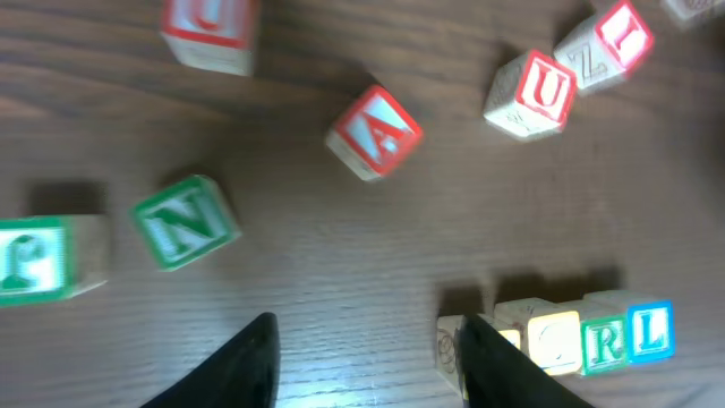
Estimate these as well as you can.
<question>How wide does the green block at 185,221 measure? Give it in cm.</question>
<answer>That'd be about 3.1 cm.</answer>
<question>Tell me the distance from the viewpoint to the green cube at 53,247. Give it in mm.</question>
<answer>Roughly 130 mm.</answer>
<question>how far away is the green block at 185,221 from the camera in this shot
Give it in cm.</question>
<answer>About 14.1 cm from the camera.</answer>
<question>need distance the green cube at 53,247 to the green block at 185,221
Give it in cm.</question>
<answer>I get 4.5 cm.</answer>
